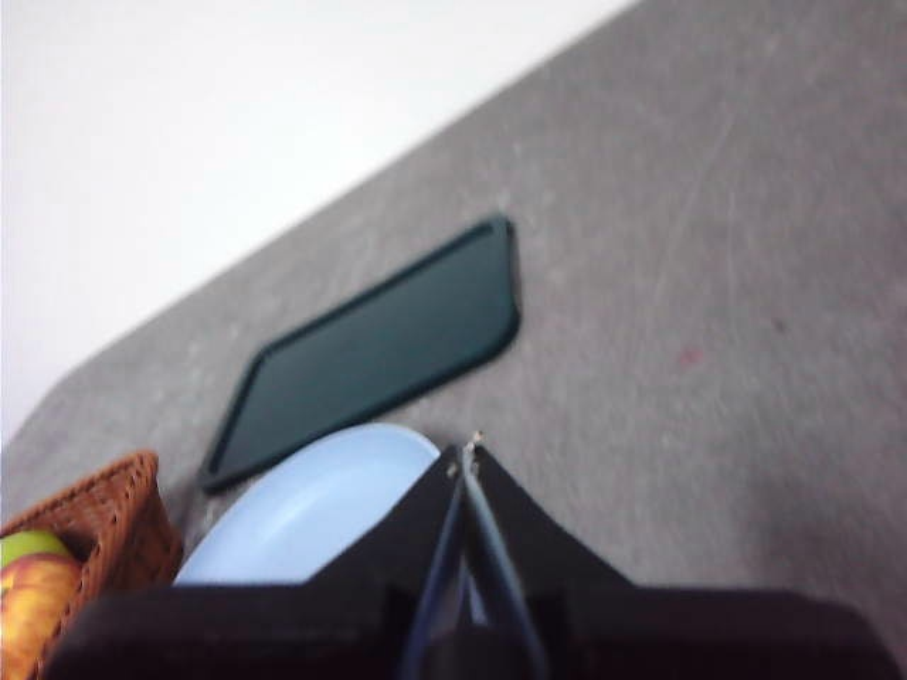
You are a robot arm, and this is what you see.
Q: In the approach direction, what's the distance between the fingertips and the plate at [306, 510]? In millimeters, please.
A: 206
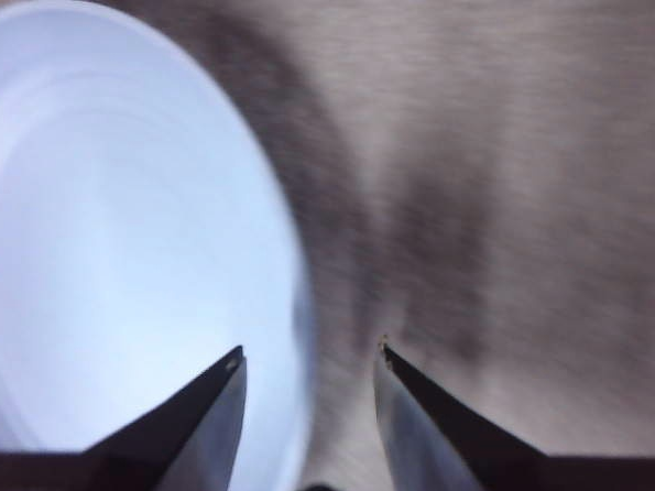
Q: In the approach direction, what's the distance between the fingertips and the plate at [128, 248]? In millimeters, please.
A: 69
